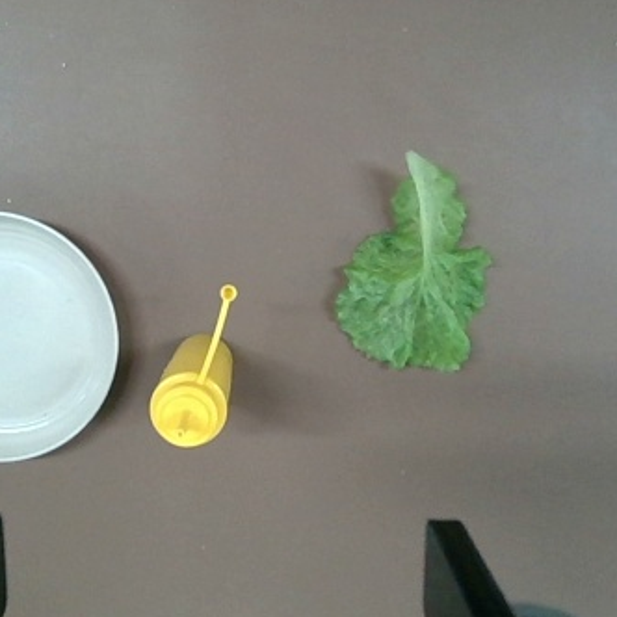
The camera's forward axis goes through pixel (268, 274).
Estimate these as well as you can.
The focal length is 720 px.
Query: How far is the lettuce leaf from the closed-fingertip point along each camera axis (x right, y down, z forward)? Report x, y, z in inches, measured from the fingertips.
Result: (4.7, -1.6, 15.5)
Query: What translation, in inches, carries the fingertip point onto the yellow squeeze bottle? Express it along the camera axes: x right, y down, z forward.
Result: (-1.5, 0.9, 10.6)
